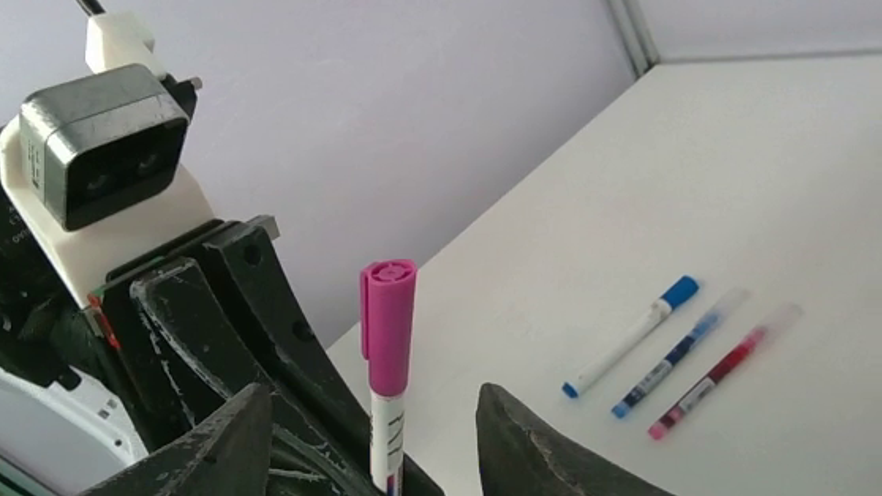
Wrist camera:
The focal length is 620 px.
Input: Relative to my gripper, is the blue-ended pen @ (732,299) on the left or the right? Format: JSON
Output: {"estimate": "right"}
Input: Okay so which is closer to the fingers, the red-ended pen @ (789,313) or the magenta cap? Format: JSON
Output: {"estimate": "magenta cap"}
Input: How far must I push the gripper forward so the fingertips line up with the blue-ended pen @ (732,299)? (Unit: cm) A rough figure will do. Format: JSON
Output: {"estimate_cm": 24}
